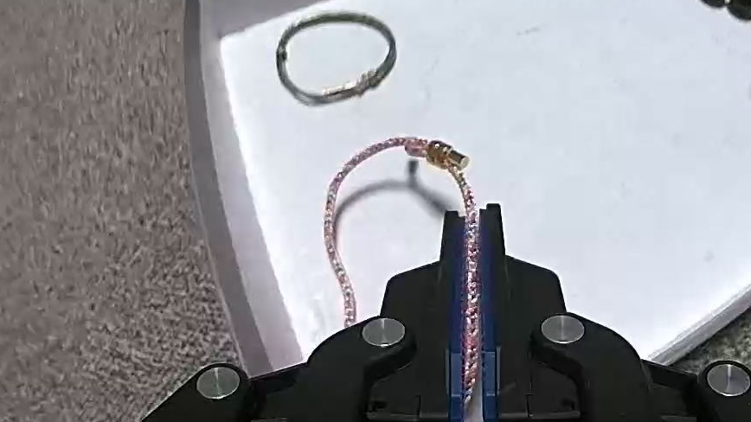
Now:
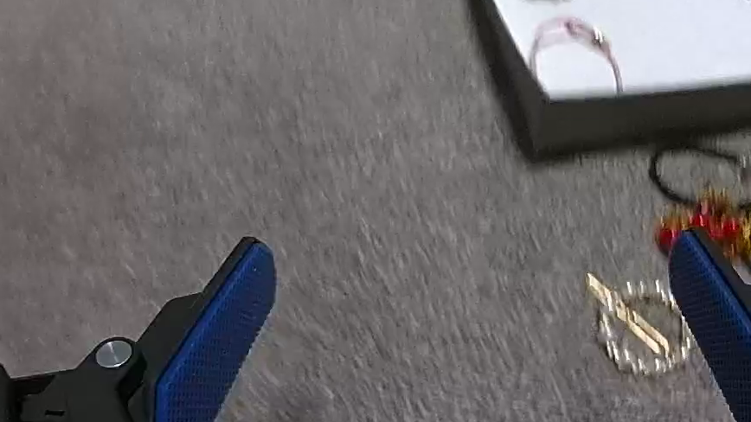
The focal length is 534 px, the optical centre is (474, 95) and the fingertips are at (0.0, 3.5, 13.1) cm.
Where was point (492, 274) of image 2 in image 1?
out of view
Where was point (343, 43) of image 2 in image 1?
[47, 259]
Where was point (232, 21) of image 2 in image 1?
out of view
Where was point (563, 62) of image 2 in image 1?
[378, 247]
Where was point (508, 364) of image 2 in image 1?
out of view
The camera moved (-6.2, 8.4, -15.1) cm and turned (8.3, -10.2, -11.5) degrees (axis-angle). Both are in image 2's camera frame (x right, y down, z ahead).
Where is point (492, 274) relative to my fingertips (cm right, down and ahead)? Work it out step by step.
Match in image 1: out of view, so can't triangulate
Estimated depth ≈ 20.3 cm
Right of the camera ≈ 0.7 cm
Down from the camera ≈ 7.1 cm
From the fingertips = (right, down, depth) - fingertips = (0.7, 7.1, 20.3) - (0.0, 3.5, 13.1) = (0.7, 3.6, 7.2) cm
Would closing now pinch that exact spot? no
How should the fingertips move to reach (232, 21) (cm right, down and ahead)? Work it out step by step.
Match in image 1: out of view, so can't triangulate
Estimated depth ≈ 32.4 cm
Right of the camera ≈ -16.0 cm
Down from the camera ≈ -4.9 cm
From the fingertips = (right, down, depth) - fingertips = (-16.0, -4.9, 32.4) - (0.0, 3.5, 13.1) = (-16.0, -8.4, 19.3) cm
Would closing now pinch that exact spot? no
